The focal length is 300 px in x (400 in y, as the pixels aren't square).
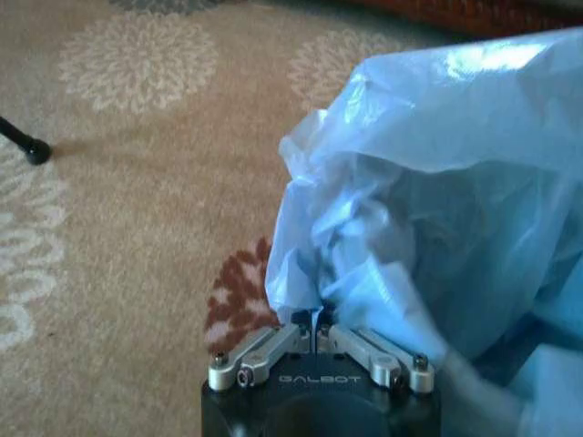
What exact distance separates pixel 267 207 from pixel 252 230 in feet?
0.148

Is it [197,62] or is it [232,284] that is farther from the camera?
[197,62]

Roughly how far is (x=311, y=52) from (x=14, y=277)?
675 millimetres

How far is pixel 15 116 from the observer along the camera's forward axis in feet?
1.686

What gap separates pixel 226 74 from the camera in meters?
0.664

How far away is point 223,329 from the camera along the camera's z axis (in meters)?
0.379

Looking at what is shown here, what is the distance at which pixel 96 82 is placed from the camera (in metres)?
0.590

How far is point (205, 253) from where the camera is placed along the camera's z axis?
0.431 m

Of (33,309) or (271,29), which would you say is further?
(271,29)

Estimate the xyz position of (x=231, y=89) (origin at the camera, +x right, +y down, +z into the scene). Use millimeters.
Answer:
(-136, -212, 638)

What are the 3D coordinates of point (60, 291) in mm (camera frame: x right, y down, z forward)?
(-296, 67, 372)

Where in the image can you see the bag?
[438, 200]

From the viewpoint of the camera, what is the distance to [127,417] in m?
0.316

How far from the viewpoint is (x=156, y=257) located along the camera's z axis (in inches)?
16.39

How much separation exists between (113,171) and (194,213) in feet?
0.492

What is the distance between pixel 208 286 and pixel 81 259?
0.563 feet

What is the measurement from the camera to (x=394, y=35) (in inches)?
34.14

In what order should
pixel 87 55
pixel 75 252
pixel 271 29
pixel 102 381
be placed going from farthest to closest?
pixel 271 29 → pixel 87 55 → pixel 75 252 → pixel 102 381
